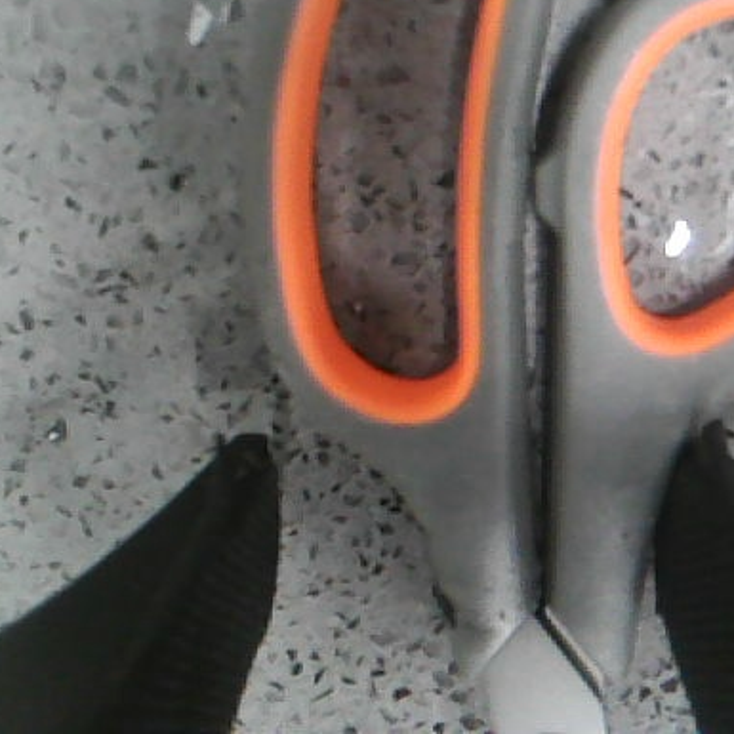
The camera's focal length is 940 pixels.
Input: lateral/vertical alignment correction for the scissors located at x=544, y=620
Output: 0.010 m right / 0.021 m down.
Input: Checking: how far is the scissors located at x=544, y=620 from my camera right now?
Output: Around 0.127 m.
